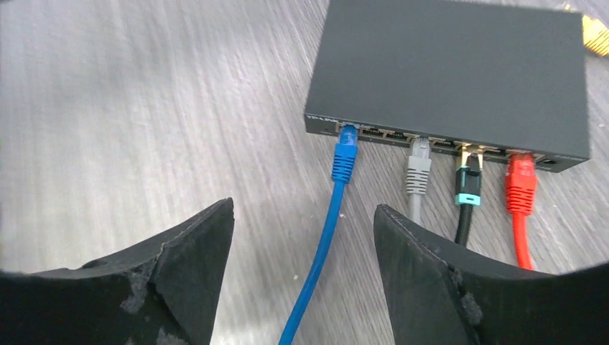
pixel x=266, y=85 depth: 226 millimeters
Euclidean pixel x=266, y=85–pixel x=371, y=156: 92 millimeters
3D distance between pixel x=226, y=324 and pixel x=434, y=325: 137 millimeters
camera-to-pixel x=226, y=324 distance: 179 millimeters
pixel x=364, y=95 vs pixel x=108, y=106 nearer camera: pixel x=364, y=95
